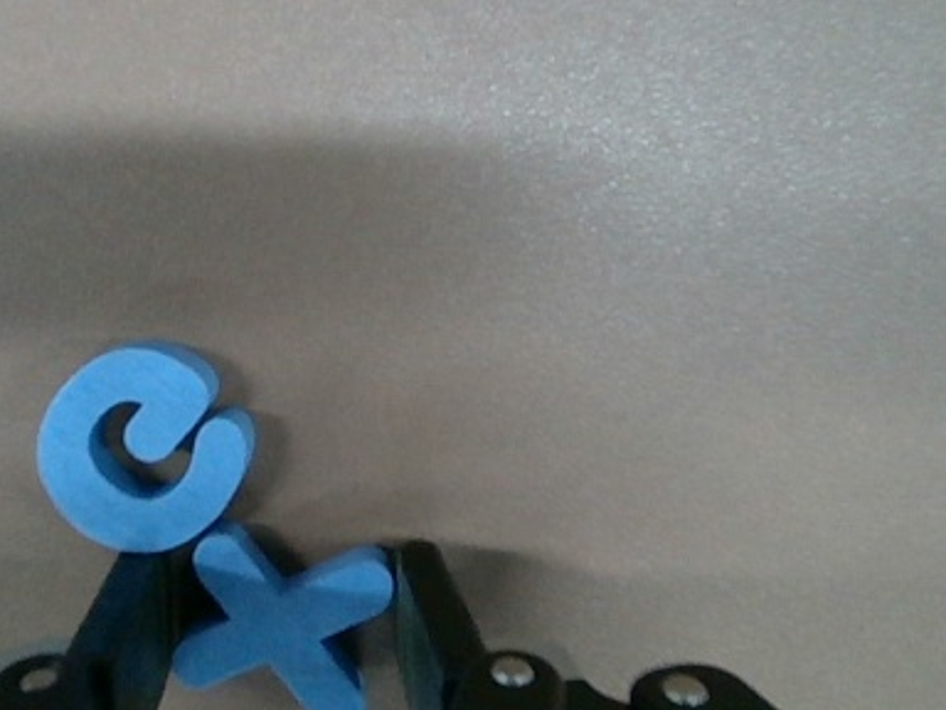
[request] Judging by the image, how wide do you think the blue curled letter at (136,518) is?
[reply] 3.2 centimeters
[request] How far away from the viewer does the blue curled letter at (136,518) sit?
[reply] 14.8 centimeters
